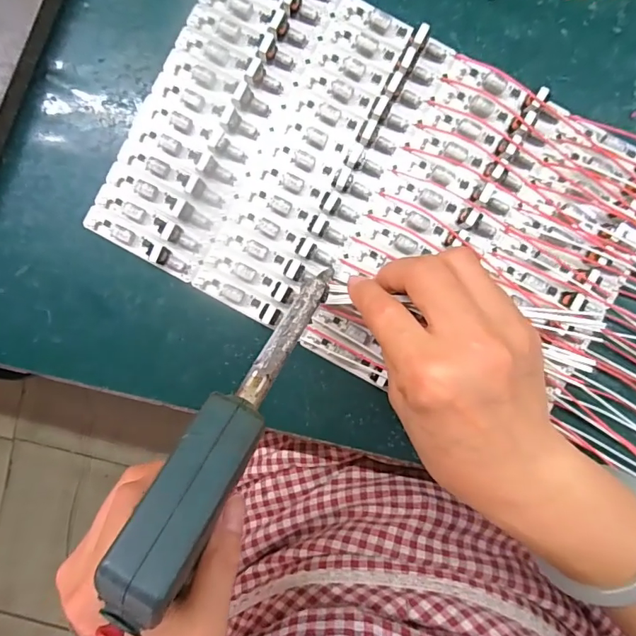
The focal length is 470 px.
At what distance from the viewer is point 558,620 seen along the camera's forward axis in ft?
1.073

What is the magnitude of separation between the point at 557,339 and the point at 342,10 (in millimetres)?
229

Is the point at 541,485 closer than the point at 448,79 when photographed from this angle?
Yes

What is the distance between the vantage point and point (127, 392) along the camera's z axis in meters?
0.282

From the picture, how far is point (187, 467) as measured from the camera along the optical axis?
0.175 metres

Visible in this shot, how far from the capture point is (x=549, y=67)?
0.933 ft

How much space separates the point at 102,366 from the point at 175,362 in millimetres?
47

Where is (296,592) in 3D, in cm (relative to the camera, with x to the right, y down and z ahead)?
(-1.6, 18.6, 31.5)

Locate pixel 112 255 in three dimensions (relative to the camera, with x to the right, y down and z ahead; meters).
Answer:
(-0.126, -0.038, 0.273)

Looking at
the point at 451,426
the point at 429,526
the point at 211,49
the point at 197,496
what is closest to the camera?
the point at 197,496

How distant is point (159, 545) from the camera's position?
0.160m

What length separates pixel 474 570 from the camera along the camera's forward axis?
32.0cm

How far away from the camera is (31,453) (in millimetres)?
994

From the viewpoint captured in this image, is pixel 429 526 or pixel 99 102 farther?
pixel 429 526

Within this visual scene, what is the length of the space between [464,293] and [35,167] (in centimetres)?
25.6

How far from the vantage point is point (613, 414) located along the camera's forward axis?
290 millimetres

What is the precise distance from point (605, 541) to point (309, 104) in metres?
0.271

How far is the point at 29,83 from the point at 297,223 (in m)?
0.178

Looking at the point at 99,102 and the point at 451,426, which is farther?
the point at 99,102

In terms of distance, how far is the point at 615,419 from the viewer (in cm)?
29.0

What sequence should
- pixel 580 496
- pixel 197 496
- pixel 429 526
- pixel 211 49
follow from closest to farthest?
1. pixel 197 496
2. pixel 580 496
3. pixel 211 49
4. pixel 429 526

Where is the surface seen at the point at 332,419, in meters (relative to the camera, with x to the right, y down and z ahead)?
(0.008, 0.062, 0.287)

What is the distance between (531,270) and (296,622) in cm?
23.4
